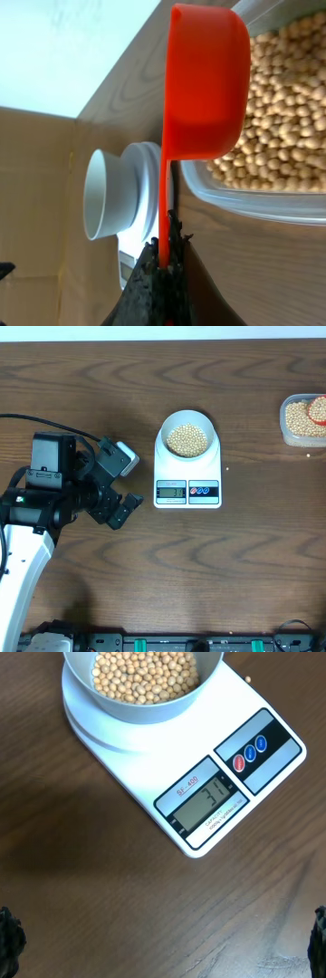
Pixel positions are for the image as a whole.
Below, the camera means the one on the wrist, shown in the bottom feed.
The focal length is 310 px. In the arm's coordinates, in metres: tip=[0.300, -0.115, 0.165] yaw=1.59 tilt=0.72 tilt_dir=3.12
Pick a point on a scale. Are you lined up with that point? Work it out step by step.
Scale: pixel (243, 794)
Spot straight below the gripper: (159, 914)
Error right in the picture ≈ 0.072 m
Error up in the picture ≈ 0.103 m
Picture right, in the arm's axes = (cos(yaw), sin(yaw)) = (cos(1.59), sin(1.59)) = (-0.019, 1.000)
Picture up, in the arm's axes = (-sin(yaw), cos(yaw)) = (-1.000, -0.019)
Move = error right × picture right + error up × picture up = 0.072 × (-0.019, 1.000) + 0.103 × (-1.000, -0.019) = (-0.104, 0.070) m
New position = tip + move = (0.300, -0.115) + (-0.104, 0.070) = (0.196, -0.045) m
Distance to move = √((-0.104)² + 0.070²) = 0.125 m
Lined up (within 0.02 m)? 0.125 ≥ 0.02, so no
